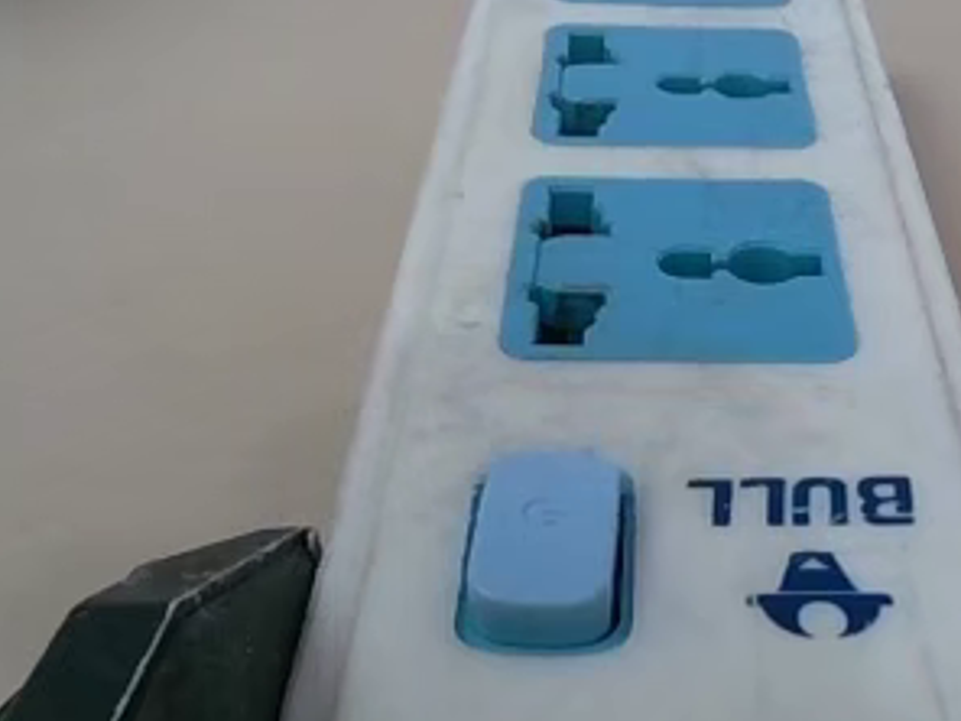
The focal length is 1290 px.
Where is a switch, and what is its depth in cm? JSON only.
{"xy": [547, 550], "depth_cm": 9.1}
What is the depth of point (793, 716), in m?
0.085
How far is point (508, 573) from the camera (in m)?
0.090
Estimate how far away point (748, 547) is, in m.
0.096
